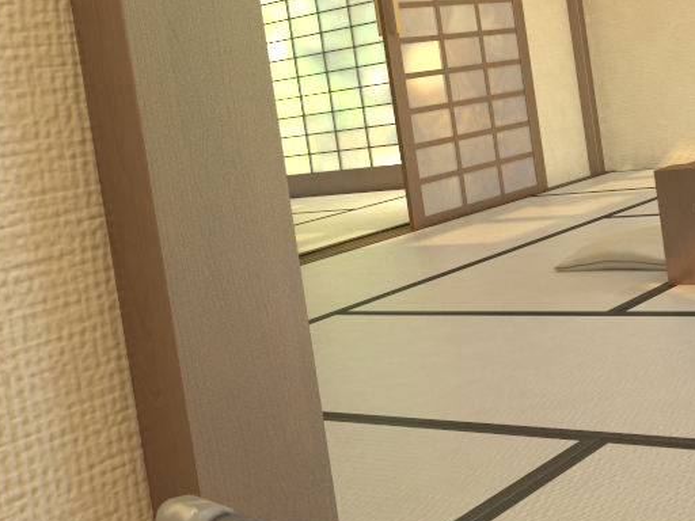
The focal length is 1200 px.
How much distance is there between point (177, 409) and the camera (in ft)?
3.87

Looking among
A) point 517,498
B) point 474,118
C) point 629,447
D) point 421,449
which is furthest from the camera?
point 474,118

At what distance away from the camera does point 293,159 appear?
9387 mm

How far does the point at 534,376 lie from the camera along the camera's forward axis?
2803 mm

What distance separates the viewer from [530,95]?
693 centimetres

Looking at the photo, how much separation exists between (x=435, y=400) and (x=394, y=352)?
574 mm

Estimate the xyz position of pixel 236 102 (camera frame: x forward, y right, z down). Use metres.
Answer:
(1.23, -0.11, -0.16)

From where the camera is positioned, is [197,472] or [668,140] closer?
[197,472]

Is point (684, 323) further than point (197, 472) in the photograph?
Yes

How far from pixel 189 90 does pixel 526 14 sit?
621cm

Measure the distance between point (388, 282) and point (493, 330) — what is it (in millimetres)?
1142

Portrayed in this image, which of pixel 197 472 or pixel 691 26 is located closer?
pixel 197 472

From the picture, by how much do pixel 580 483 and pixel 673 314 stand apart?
1296 millimetres

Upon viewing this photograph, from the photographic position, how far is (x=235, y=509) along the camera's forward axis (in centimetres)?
122

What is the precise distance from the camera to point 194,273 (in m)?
1.18

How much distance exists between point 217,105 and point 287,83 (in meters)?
8.16

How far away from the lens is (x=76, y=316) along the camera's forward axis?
117 centimetres

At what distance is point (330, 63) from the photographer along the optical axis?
8.96 m

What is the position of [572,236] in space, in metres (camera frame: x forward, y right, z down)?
(4.96, 0.93, -0.10)

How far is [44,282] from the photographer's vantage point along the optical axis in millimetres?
1141

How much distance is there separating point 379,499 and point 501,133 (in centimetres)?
479

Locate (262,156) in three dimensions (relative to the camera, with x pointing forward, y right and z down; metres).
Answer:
(1.26, -0.09, -0.11)

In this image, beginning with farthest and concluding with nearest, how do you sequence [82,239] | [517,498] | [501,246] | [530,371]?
[501,246]
[530,371]
[517,498]
[82,239]
